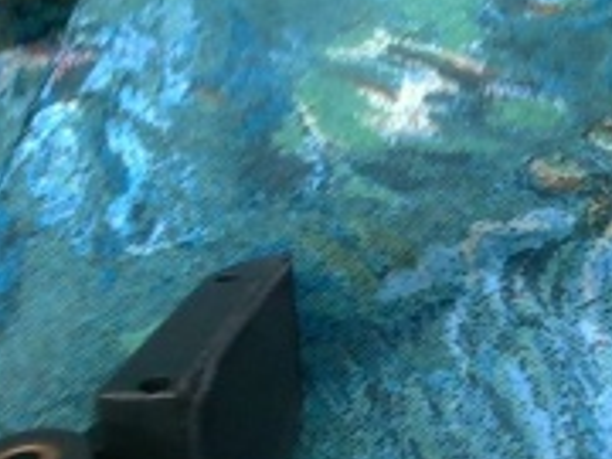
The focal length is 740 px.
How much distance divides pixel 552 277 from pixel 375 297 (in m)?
0.024

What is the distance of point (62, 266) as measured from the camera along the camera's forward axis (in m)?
0.110

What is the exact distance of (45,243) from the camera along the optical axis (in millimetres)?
112

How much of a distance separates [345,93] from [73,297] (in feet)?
0.162

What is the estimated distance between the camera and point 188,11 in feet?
0.437

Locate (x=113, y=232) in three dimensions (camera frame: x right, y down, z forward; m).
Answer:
(-0.026, 0.001, 0.111)

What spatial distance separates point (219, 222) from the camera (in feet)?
0.360

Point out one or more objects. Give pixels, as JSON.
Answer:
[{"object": "shirt", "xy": [501, 144]}]

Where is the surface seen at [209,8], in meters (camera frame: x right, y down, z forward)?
(-0.016, -0.037, 0.133)

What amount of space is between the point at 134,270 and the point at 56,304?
11 mm

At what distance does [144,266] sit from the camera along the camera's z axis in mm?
108

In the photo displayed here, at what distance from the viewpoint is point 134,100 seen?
0.406 feet

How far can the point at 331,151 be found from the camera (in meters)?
0.113

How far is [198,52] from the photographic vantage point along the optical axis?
0.128 m
